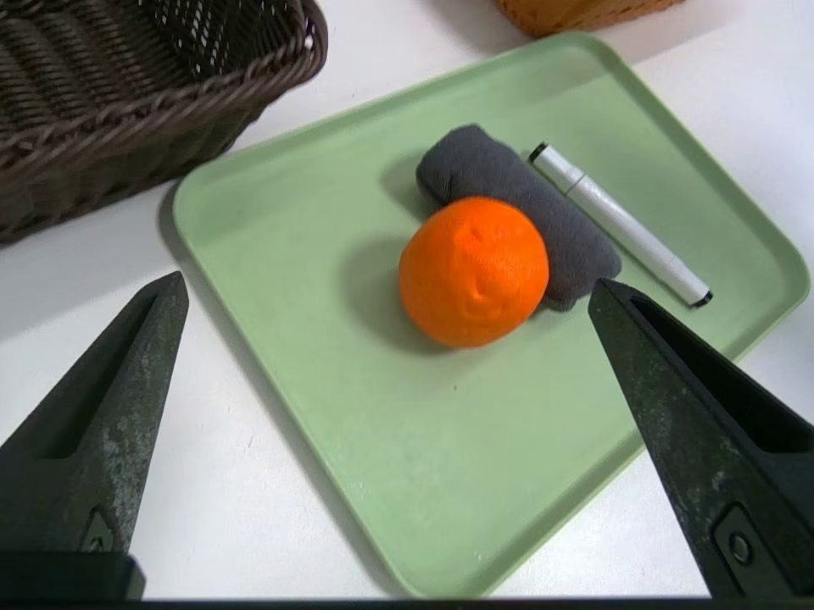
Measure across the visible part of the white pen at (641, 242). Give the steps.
Actual span ≈ 15.0 cm
Edge pixels: (536, 149), (707, 301)
Apparent span = sqrt((707 - 536)^2 + (301 - 149)^2) = 229 px
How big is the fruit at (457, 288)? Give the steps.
Actual span ≈ 7.6 cm
Edge pixels: (419, 327), (527, 219)
Apparent span = sqrt((527 - 419)^2 + (327 - 219)^2) = 153 px
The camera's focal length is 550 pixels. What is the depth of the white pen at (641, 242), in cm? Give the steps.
Distance = focal length * actual span / apparent span = 550 * 15.0 / 229 = 36.0 cm
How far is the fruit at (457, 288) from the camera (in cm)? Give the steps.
Distance = focal length * actual span / apparent span = 550 * 7.6 / 153 = 27.3 cm
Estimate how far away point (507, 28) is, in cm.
44.0
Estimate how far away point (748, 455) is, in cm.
7.4
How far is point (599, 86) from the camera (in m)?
0.44
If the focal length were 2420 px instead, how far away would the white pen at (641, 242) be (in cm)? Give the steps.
Distance = focal length * actual span / apparent span = 2420 * 15.0 / 229 = 158.5 cm
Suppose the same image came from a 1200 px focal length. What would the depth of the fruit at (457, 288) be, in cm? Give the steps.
Distance = focal length * actual span / apparent span = 1200 * 7.6 / 153 = 59.6 cm
